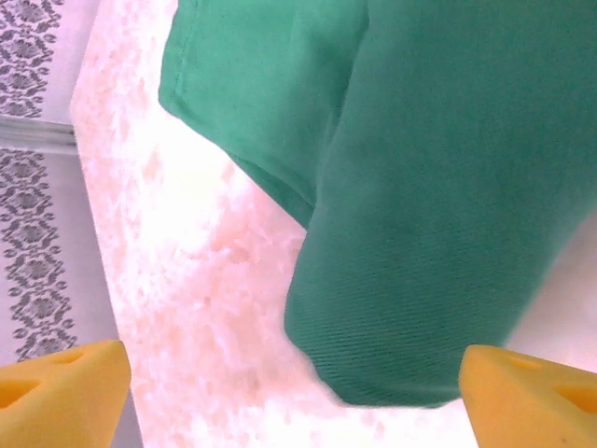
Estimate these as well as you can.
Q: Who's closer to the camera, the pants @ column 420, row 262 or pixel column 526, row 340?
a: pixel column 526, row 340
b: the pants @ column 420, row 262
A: b
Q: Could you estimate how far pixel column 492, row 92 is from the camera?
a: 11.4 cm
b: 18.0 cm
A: a
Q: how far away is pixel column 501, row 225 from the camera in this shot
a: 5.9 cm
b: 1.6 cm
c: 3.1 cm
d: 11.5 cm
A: d
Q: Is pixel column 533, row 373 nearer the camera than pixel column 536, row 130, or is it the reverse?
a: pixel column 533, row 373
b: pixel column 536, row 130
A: a
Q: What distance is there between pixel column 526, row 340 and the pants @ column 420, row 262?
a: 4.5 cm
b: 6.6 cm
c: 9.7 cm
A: b
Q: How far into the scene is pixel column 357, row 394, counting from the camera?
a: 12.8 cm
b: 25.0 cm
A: a
